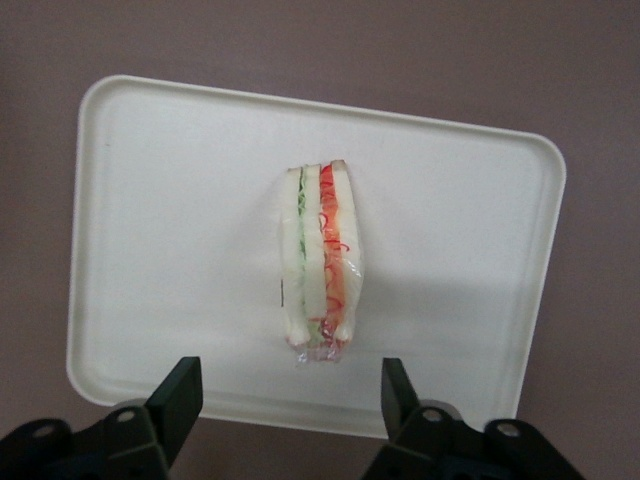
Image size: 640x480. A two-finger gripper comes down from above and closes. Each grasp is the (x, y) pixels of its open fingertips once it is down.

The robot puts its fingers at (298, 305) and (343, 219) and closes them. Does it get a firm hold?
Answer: No

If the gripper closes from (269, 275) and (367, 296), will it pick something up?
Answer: Yes

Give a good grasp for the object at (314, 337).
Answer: [[265, 257], [375, 245]]

